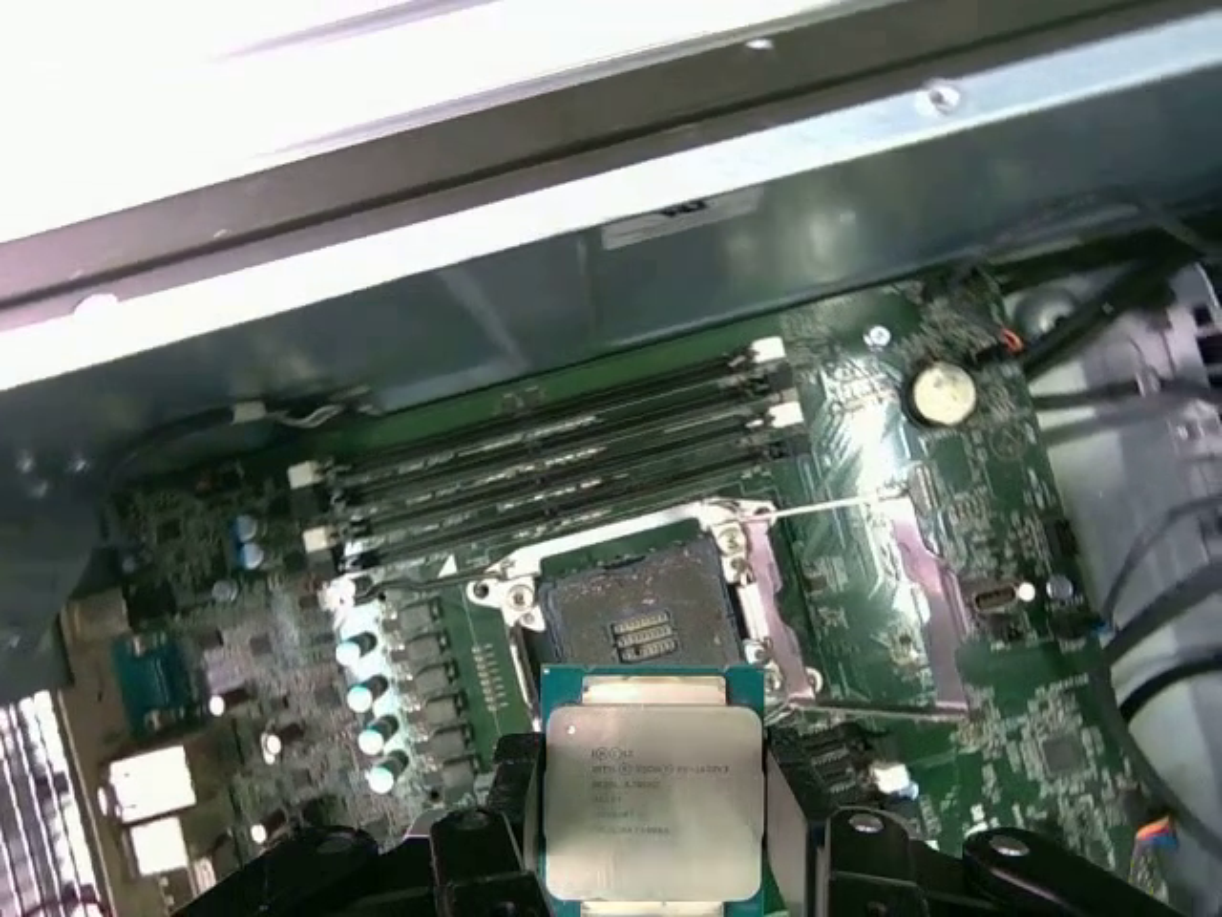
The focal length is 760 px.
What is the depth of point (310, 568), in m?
0.246
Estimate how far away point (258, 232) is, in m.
0.098
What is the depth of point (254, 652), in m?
0.245
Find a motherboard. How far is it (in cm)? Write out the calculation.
Position in the image: (804, 495)
Edges: (233, 753), (1075, 563)
Size in the image = √((1075 − 233)² + (753 − 563)²) = 863 px
Actual size ≈ 28.1 cm
Distance from the camera = focal length × actual size / size in the image = 760 × 28.1 / 863 = 24.7 cm
